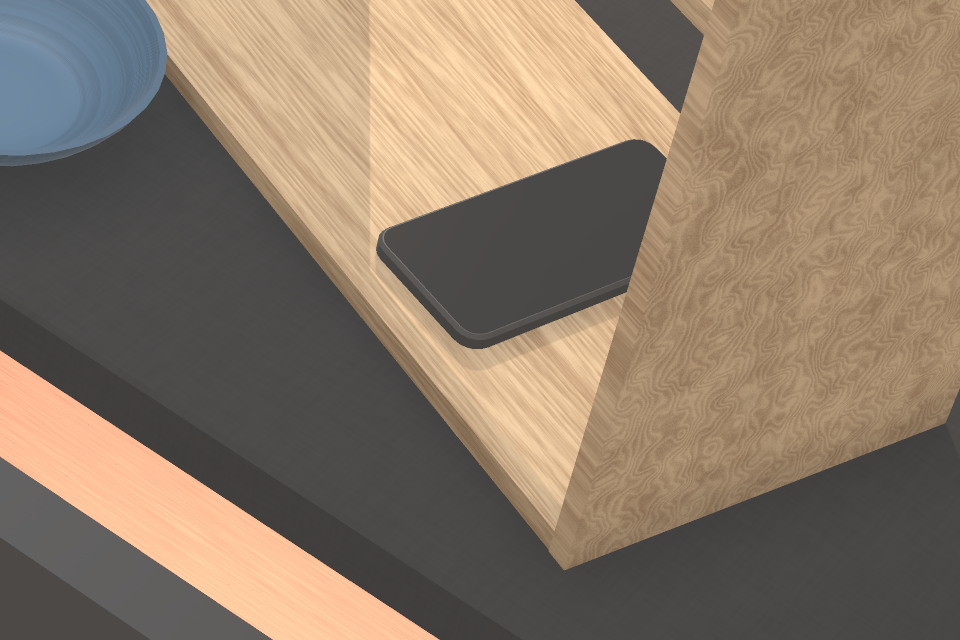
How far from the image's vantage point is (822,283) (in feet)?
3.90

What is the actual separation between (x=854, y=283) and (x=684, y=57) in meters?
0.28

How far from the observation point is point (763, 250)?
1150 mm

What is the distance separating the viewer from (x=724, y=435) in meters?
1.22

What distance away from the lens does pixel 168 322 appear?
127.8 centimetres

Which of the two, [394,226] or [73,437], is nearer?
[394,226]

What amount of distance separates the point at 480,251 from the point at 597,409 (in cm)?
15.6

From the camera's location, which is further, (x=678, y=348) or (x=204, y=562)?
(x=204, y=562)

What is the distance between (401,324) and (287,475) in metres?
0.09

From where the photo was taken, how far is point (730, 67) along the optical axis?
1.06 meters

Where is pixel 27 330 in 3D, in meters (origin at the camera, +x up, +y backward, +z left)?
(-0.004, -1.273, 0.173)

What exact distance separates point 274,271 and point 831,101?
287 millimetres

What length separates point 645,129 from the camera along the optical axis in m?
1.40

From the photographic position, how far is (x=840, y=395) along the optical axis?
1253 millimetres

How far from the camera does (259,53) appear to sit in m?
1.39

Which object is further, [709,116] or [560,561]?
[560,561]

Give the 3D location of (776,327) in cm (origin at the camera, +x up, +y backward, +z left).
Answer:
(-0.3, -119.1, -10.6)
